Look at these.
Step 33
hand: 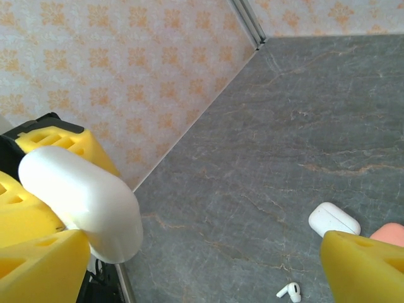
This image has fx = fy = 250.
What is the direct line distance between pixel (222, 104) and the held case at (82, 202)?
That's roughly 61.6 centimeters.
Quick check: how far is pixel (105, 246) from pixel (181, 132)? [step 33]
They're about 71.2 centimeters apart.
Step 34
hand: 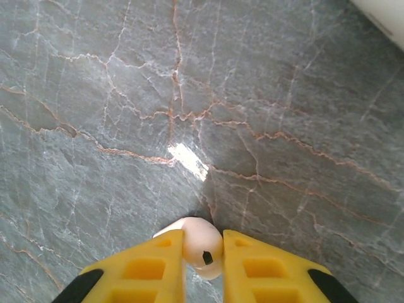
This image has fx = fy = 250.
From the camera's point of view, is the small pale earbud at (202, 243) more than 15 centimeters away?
nope
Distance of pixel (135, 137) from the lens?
I'd say 9.9 centimeters.
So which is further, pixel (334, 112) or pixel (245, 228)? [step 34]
Pixel (245, 228) is further away.
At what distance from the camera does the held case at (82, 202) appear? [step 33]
I'd say 8.4 centimeters.
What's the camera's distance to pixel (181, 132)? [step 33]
Roughly 79.5 centimeters from the viewpoint.
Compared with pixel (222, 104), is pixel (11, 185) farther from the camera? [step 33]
nope
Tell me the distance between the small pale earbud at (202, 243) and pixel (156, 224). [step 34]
~3.0 centimeters
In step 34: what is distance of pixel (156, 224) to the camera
Roughly 10.6 centimeters from the viewpoint.
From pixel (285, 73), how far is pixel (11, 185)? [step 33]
Straight line: 59.4 centimeters.
